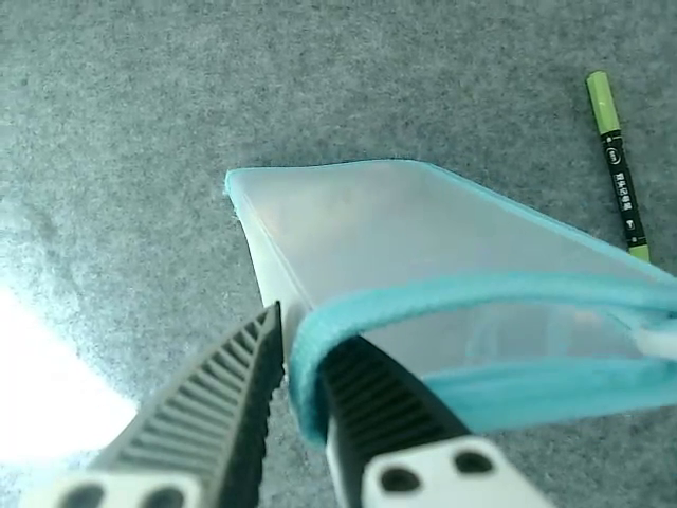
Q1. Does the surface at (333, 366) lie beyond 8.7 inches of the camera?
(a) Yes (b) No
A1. (b) No

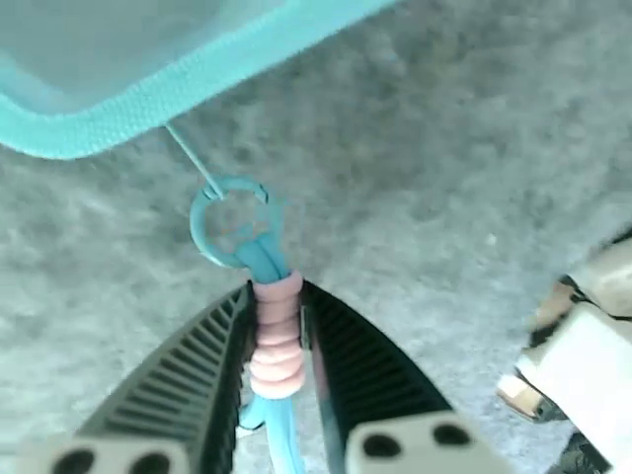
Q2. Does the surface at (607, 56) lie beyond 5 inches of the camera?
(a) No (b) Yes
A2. (b) Yes

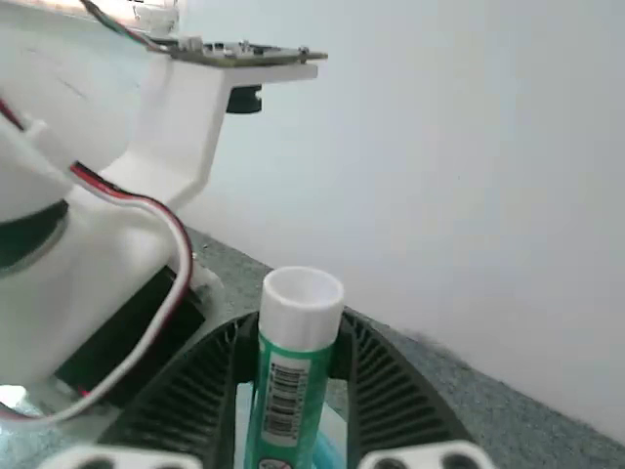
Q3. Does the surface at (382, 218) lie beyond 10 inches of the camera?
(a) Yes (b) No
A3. (a) Yes

